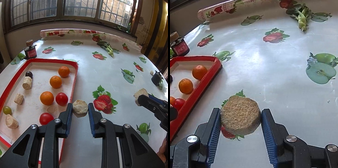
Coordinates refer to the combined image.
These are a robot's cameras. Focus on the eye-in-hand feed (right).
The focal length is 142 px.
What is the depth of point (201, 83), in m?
0.28
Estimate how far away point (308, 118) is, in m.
0.18
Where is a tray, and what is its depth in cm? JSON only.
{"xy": [200, 83], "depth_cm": 27.9}
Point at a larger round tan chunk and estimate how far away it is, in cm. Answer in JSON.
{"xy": [239, 115], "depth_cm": 11.6}
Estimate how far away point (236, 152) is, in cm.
18.3
